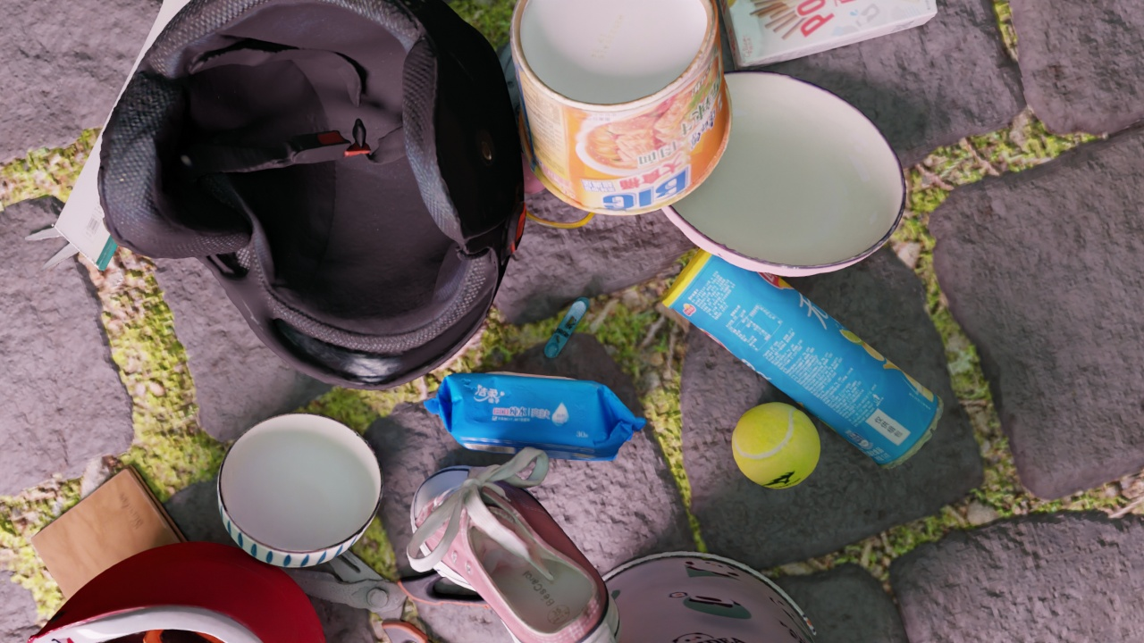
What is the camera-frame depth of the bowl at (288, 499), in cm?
62.2
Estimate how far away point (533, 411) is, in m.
0.588
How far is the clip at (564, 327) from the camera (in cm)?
65.0
